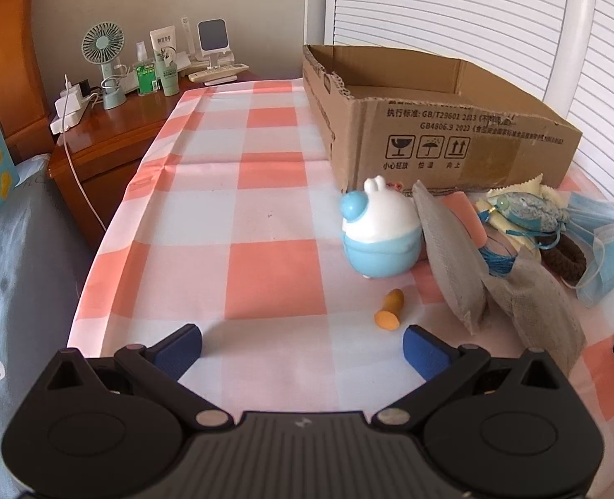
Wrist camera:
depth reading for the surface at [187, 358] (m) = 0.121
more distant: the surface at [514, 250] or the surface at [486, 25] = surface at [486, 25]
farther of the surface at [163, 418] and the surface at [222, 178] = surface at [222, 178]
